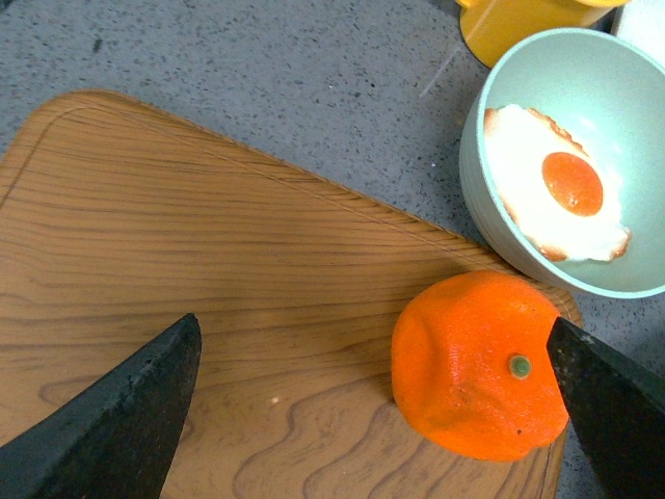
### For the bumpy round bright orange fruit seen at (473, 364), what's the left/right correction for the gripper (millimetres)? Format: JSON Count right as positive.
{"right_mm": 39}

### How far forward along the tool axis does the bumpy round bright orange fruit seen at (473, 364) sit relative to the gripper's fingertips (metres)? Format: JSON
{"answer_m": 0.026}

